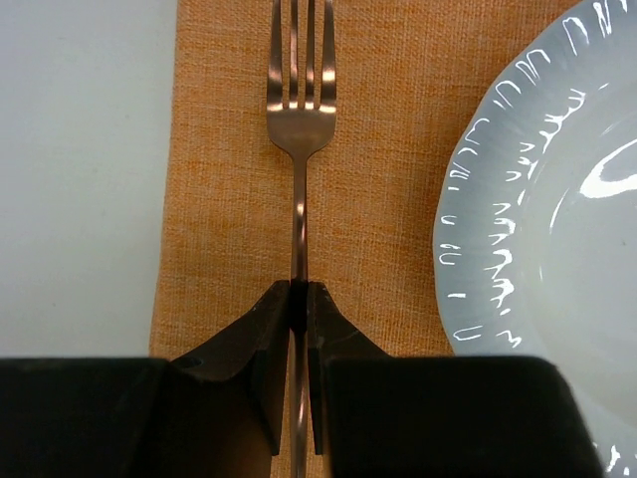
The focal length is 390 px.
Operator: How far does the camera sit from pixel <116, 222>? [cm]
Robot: 20.7cm
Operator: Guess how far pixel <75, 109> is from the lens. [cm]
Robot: 20.9cm
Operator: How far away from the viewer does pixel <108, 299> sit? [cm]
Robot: 21.0cm
